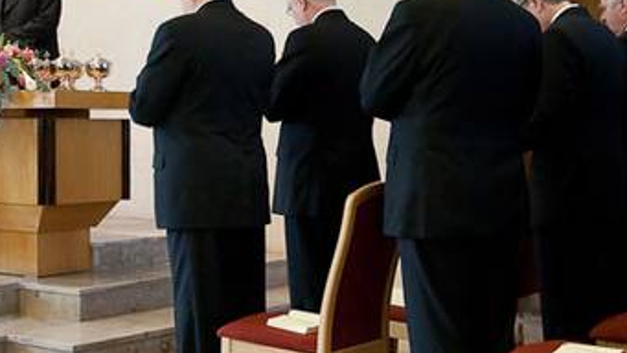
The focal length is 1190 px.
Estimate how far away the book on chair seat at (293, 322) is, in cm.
346.1
